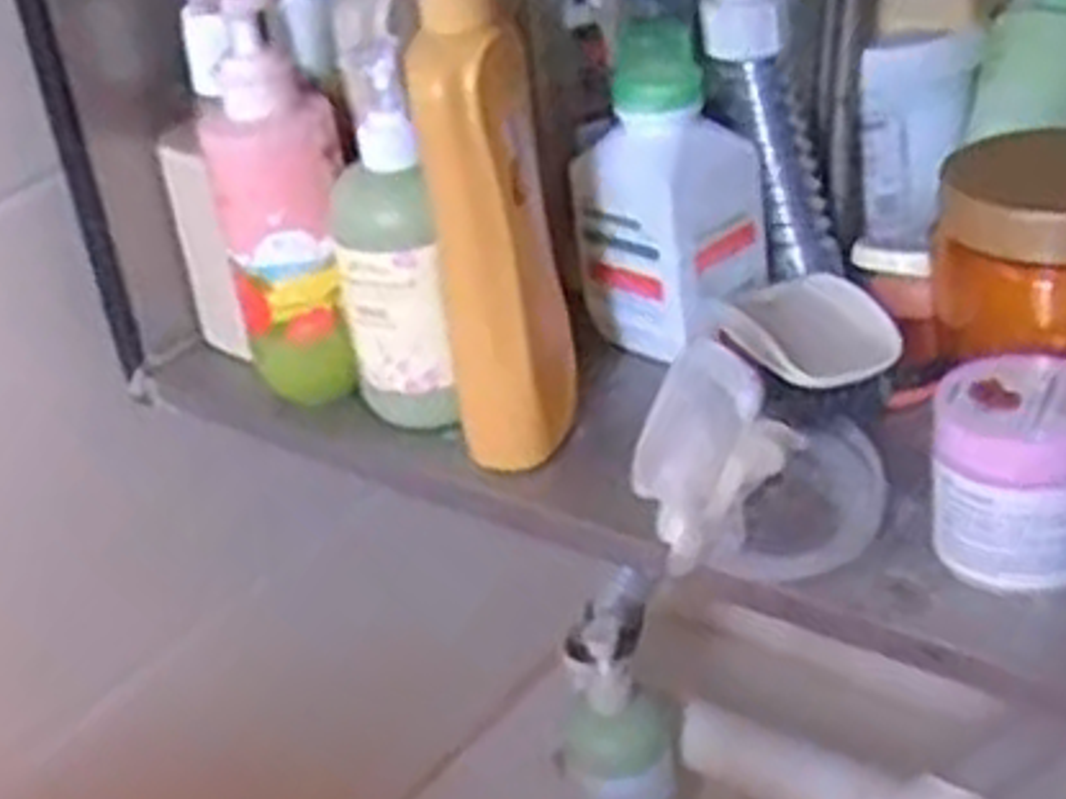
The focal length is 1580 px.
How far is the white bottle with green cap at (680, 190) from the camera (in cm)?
80.3
